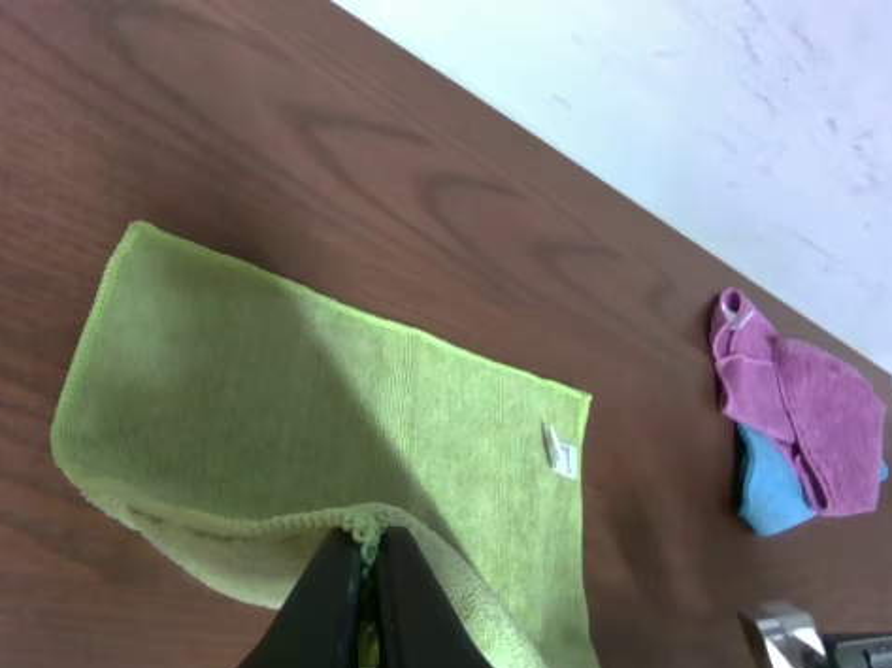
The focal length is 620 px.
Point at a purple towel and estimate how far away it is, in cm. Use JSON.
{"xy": [798, 395], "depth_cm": 53.8}
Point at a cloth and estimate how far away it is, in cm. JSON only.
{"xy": [274, 417], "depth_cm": 27.9}
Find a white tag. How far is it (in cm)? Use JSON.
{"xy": [562, 451], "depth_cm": 38.7}
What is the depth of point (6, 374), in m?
0.227
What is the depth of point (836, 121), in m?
0.480
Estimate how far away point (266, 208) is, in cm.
31.5
